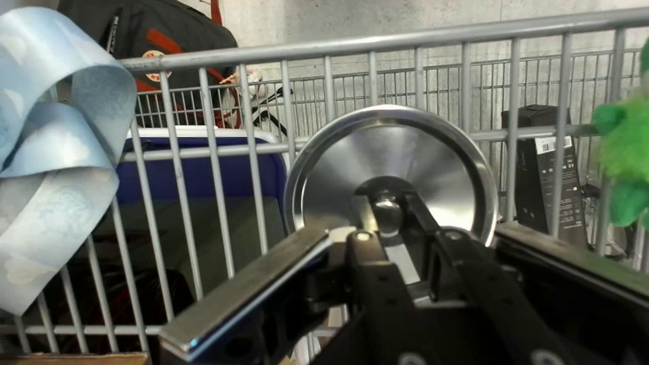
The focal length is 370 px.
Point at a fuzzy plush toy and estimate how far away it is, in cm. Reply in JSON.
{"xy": [628, 152], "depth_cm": 13.6}
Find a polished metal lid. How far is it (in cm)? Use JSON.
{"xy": [390, 156], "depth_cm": 17.4}
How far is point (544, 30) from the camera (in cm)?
15.1
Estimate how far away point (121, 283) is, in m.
0.24
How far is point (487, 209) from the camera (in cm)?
17.3
